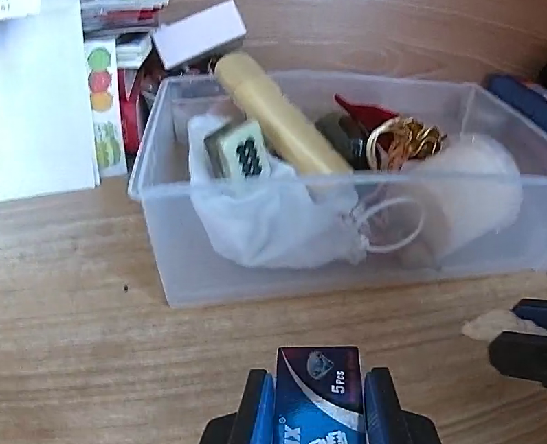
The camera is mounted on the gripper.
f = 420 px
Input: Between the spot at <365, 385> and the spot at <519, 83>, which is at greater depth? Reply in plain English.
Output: Of the spot at <365, 385> and the spot at <519, 83>, the more distant from the viewpoint is the spot at <519, 83>.
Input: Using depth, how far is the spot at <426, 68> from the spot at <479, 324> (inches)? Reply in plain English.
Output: Measured point to point, the spot at <426, 68> and the spot at <479, 324> are 14.5 inches apart.
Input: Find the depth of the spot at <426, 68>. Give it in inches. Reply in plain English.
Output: The distance between the lens and the spot at <426, 68> is 17.2 inches.
